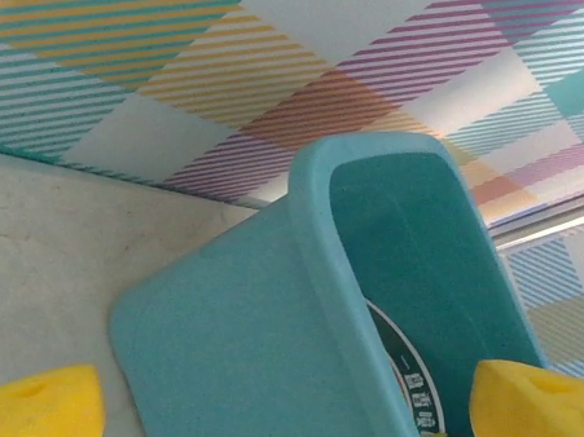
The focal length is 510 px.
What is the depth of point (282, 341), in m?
0.224
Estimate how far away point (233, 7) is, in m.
0.254
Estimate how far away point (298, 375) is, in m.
0.220
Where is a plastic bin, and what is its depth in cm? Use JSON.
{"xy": [269, 402], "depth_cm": 23.4}
